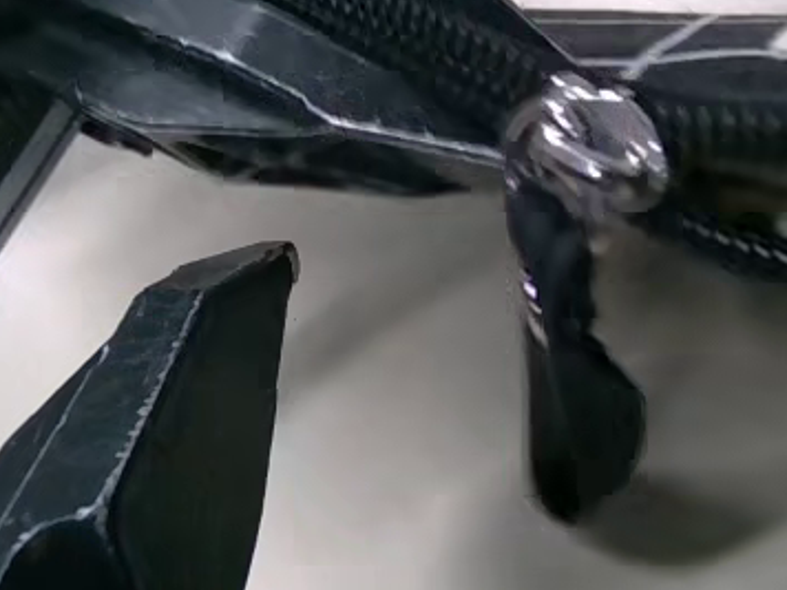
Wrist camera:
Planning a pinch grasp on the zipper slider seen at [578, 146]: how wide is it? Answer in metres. 0.013
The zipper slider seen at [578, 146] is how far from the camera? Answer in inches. 2.7
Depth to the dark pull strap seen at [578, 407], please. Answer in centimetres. 8.9
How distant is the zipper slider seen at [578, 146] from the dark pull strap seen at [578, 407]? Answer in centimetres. 3.4
